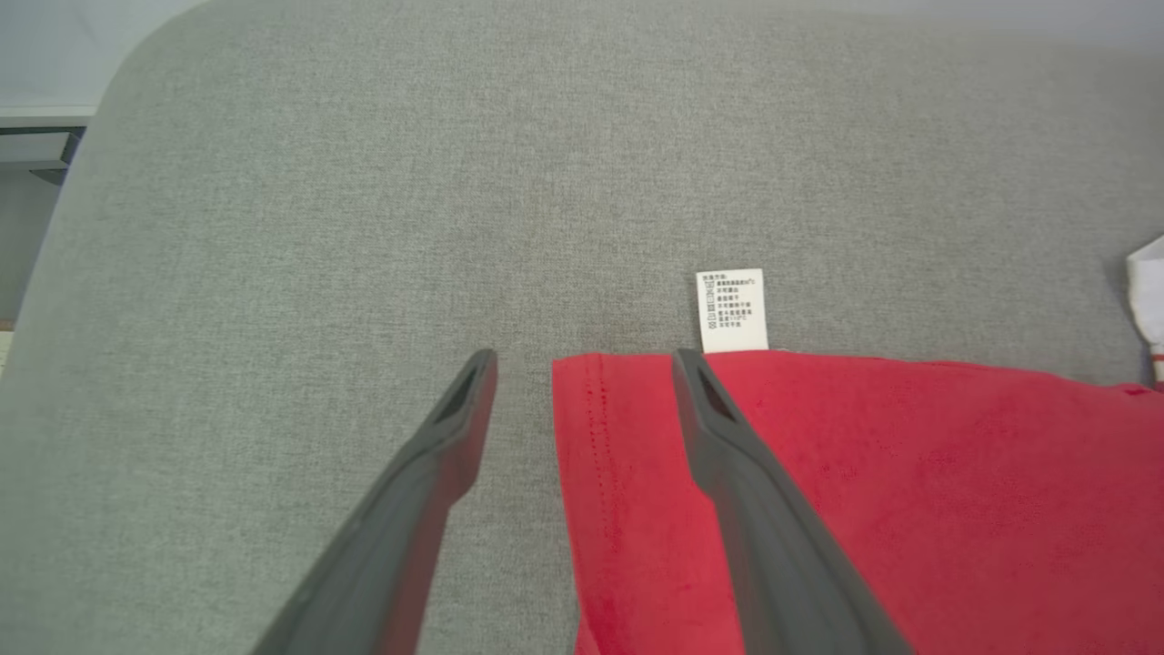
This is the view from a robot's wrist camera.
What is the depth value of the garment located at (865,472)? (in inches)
About 5.9 inches.
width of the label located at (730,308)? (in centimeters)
Roughly 2.6 centimeters.
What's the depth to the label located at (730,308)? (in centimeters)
Depth: 17.1 centimeters.
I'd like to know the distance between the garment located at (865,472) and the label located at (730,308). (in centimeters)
It's about 7.3 centimeters.
